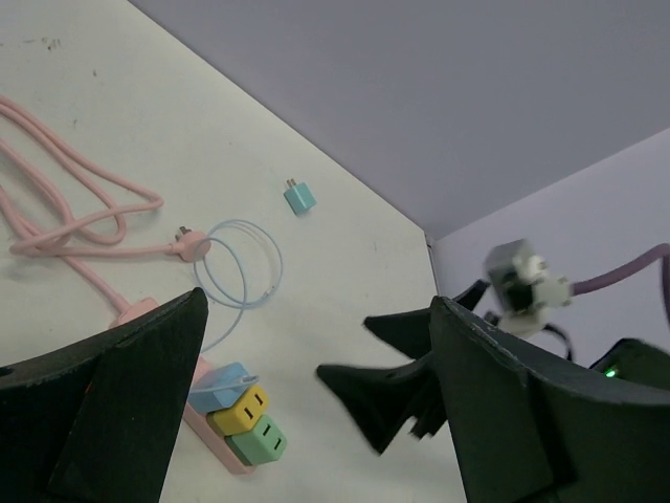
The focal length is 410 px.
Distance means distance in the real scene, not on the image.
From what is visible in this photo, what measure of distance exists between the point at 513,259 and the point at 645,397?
20.2 centimetres

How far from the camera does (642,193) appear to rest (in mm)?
824

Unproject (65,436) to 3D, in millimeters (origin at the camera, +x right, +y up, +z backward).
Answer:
(-48, -33, -73)

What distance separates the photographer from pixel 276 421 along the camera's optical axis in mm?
486

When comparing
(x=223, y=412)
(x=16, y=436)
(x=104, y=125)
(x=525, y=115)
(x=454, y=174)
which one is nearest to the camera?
(x=16, y=436)

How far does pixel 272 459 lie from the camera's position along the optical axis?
0.379 metres

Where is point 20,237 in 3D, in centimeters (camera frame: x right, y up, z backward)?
(-27.7, 1.5, -35.9)

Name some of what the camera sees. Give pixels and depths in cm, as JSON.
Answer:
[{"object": "green plug", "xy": [258, 440], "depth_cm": 37.4}]

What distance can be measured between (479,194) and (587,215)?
0.760 ft

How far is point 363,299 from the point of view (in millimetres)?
734

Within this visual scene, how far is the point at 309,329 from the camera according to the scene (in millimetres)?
595

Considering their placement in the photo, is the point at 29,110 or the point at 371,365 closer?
the point at 29,110

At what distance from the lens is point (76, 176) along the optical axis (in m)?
0.418

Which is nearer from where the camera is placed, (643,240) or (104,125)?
(104,125)

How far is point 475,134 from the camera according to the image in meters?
0.822

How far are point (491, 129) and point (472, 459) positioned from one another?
0.817 metres

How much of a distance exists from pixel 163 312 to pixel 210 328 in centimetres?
36.9

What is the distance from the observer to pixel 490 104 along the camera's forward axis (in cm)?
75.9
